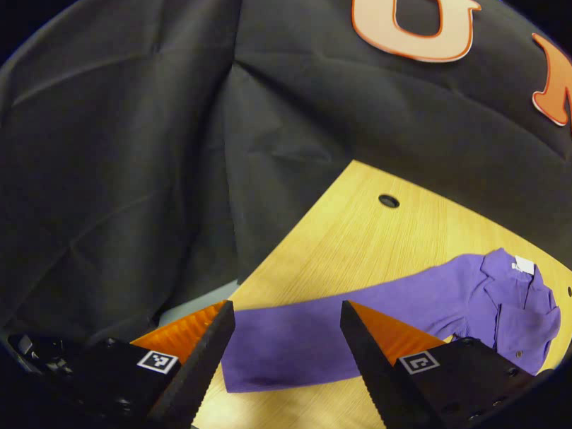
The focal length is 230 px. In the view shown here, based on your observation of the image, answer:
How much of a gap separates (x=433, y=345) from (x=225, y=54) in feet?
1.263

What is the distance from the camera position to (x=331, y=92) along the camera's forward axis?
0.228 metres

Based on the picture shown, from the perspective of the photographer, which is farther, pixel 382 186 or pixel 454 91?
pixel 382 186

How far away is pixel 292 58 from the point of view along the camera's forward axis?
214 millimetres

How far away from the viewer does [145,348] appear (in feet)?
0.228

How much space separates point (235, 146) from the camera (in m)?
0.337

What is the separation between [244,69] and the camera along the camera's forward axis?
9.93 inches

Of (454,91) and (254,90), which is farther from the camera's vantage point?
(254,90)

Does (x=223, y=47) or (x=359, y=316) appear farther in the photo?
(x=223, y=47)

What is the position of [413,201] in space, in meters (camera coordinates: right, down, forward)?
(0.154, -0.017, 0.242)

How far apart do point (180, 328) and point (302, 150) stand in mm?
292

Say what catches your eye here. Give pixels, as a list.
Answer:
- bench (359,235)

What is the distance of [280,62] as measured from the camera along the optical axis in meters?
0.225

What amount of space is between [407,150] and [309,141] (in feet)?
0.447

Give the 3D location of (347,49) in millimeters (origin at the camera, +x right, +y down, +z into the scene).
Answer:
(66, -202, 176)

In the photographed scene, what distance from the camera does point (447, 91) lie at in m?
0.147

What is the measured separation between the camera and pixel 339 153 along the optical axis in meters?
0.298

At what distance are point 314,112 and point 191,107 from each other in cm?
16.4
